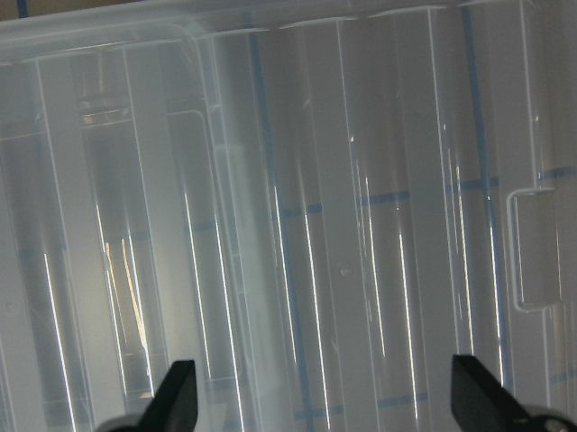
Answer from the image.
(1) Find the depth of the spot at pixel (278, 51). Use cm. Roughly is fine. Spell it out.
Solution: Twenty-nine centimetres.
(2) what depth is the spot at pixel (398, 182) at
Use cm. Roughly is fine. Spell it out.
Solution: Thirty centimetres.
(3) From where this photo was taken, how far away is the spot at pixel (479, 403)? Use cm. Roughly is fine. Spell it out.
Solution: Twelve centimetres.
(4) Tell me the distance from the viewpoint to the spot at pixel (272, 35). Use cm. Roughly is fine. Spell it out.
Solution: Twenty-nine centimetres.
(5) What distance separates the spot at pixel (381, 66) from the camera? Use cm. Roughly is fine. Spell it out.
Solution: Twenty-nine centimetres.
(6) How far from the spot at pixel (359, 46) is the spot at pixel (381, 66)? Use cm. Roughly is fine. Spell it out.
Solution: Two centimetres.
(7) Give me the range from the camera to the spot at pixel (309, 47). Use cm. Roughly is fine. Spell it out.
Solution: Twenty-nine centimetres.
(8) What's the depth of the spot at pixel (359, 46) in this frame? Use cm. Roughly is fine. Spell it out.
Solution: Twenty-nine centimetres.
